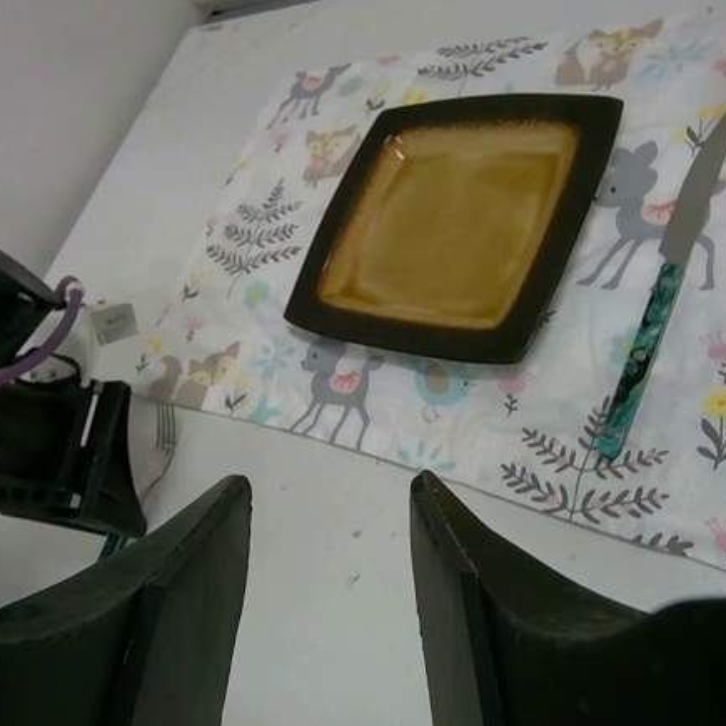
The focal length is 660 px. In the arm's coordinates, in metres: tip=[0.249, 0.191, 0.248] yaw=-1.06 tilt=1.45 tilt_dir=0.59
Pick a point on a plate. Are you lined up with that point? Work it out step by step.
Plate: at (451, 226)
Where the gripper would land, going straight down: (579, 652)
Error right in the picture: about -0.031 m
Error up in the picture: about 0.279 m
Picture right, in the arm's axes = (cos(yaw), sin(yaw)) = (cos(-1.06), sin(-1.06)) = (0.489, -0.872)
Picture up, in the arm's axes = (-sin(yaw), cos(yaw)) = (0.872, 0.489)
Move = error right * picture right + error up * picture up = -0.031 * (0.489, -0.872) + 0.279 * (0.872, 0.489) = (0.228, 0.163) m
Target = tip + move = (0.249, 0.191) + (0.228, 0.163) = (0.477, 0.354) m
Length of the move = sqrt(0.228^2 + 0.163^2) = 0.280 m
Lined up (within 0.02 m)? 0.280 >= 0.02, so no
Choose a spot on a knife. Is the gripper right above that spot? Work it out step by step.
Knife: at (700, 187)
Where the gripper would land, going straight down: (579, 652)
Error right in the picture: about 0.116 m
Error up in the picture: about 0.235 m
Picture right, in the arm's axes = (cos(yaw), sin(yaw)) = (cos(-1.06), sin(-1.06)) = (0.489, -0.872)
Picture up, in the arm's axes = (-sin(yaw), cos(yaw)) = (0.872, 0.489)
Move = error right * picture right + error up * picture up = 0.116 * (0.489, -0.872) + 0.235 * (0.872, 0.489) = (0.262, 0.014) m
Target = tip + move = (0.249, 0.191) + (0.262, 0.014) = (0.511, 0.205) m
Length of the move = sqrt(0.262^2 + 0.014^2) = 0.262 m
Lined up (within 0.02 m)? 0.262 >= 0.02, so no
